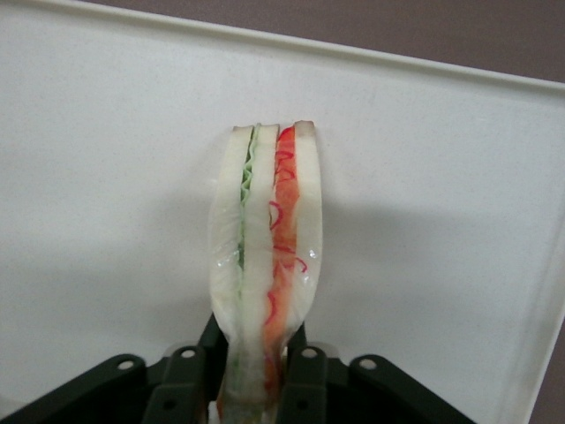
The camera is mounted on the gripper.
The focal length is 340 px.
Operator: Give me the range from the camera to the tray at (440, 222). [mm]
Not visible? Then just say "not visible".
Robot: ~211 millimeters
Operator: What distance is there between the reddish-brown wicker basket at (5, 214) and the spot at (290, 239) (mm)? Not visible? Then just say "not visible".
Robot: not visible
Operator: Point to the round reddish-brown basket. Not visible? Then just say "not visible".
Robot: not visible
